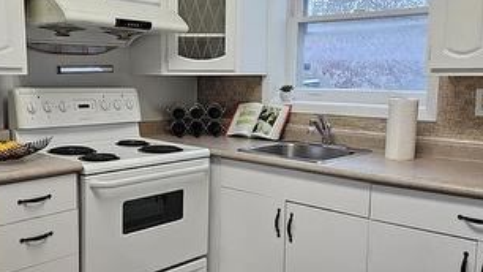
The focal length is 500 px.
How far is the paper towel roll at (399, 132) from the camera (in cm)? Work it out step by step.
Edges: (403, 96), (399, 161)
Actual size ≈ 29.0 cm
Size in the image = √((403 − 399)² + (161 − 96)²) = 65 px
Distance = focal length × actual size / size in the image = 500 × 29.0 / 65 = 223.1 cm
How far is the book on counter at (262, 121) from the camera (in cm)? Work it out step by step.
Edges: (232, 118), (286, 122)
Actual size ≈ 32.4 cm
Size in the image = √((286 − 232)² + (122 − 118)²) = 54 px
Distance = focal length × actual size / size in the image = 500 × 32.4 / 54 = 300.0 cm
